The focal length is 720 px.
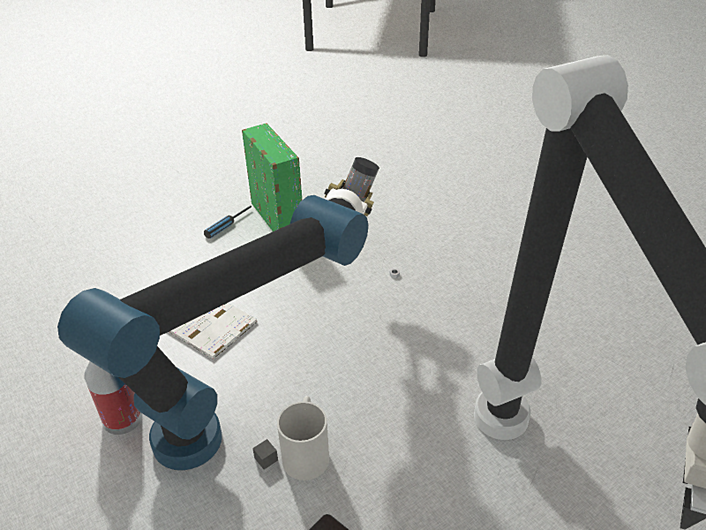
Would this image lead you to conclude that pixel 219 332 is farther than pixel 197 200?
No

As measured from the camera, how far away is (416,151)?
6.261 feet

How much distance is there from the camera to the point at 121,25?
258.7 centimetres

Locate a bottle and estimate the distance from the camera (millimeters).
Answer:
(112, 400), 1176 millimeters

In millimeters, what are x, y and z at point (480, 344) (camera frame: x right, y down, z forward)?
(245, 154, 1378)

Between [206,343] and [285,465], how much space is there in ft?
1.084

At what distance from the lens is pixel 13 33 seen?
2549mm

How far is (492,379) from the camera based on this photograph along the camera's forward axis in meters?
1.142

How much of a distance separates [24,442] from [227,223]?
0.646m

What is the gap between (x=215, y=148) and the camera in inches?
76.19

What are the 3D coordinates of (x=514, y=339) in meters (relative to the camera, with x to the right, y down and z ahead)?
(0.242, 0.112, 1.073)

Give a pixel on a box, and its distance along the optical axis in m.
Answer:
(272, 175), 1.517 m

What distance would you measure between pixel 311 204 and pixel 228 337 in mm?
376

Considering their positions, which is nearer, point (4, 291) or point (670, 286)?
point (670, 286)

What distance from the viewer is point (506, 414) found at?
3.918 ft

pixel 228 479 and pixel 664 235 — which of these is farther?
pixel 228 479

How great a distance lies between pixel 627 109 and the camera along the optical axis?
6.755 feet

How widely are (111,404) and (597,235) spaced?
109.1 centimetres

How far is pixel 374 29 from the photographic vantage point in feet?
8.269
